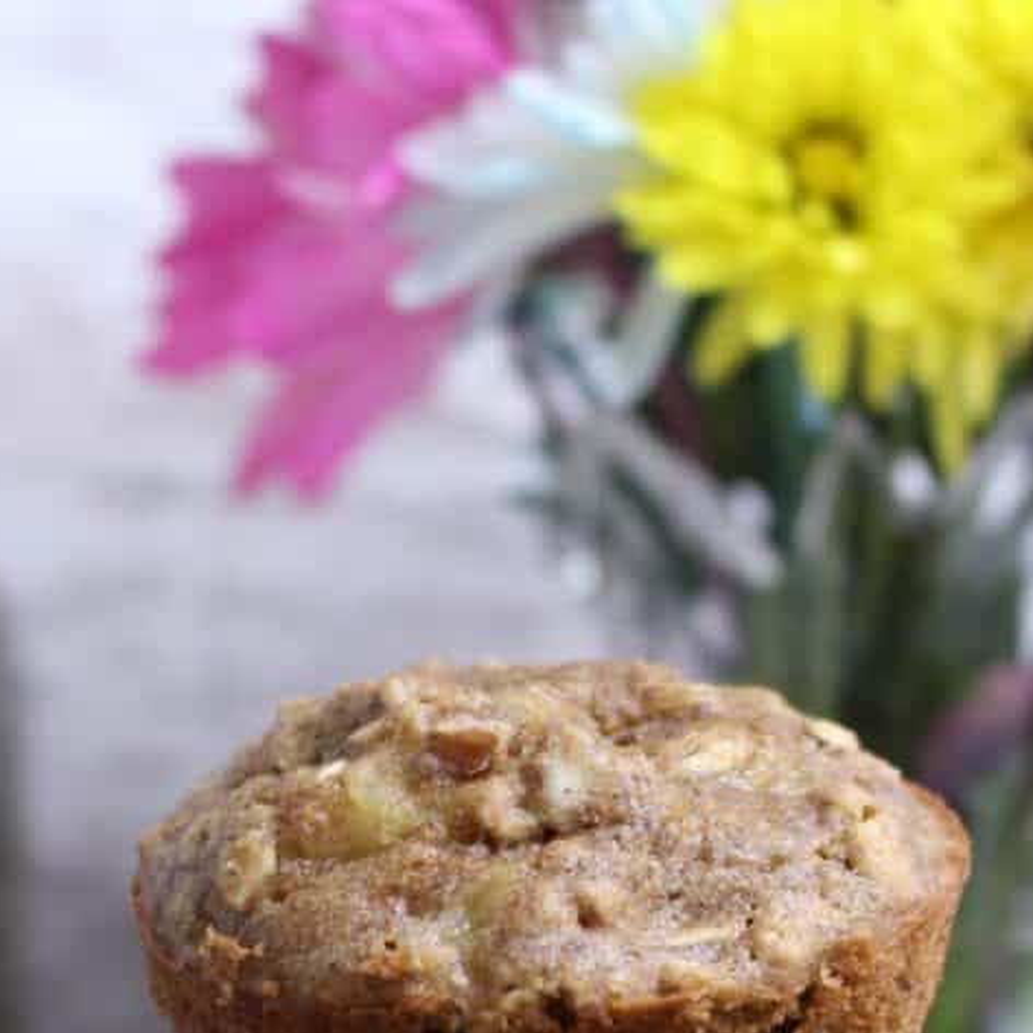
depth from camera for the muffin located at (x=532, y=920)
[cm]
approximately 34.4 cm
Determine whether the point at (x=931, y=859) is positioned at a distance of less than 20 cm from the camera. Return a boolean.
false
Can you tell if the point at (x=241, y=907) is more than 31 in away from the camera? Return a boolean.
false
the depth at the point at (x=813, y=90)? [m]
approximately 0.454 m
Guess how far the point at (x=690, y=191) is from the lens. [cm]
approximately 45.8 cm
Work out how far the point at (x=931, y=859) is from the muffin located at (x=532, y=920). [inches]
approximately 1.6 in
